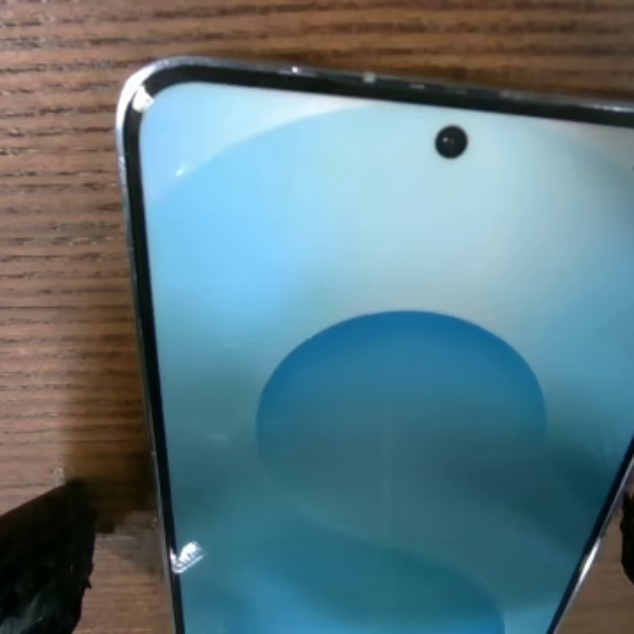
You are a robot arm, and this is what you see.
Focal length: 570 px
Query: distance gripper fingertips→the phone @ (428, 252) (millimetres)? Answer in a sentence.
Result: The Euclidean distance from the gripper fingertips to the phone @ (428, 252) is 51 millimetres.
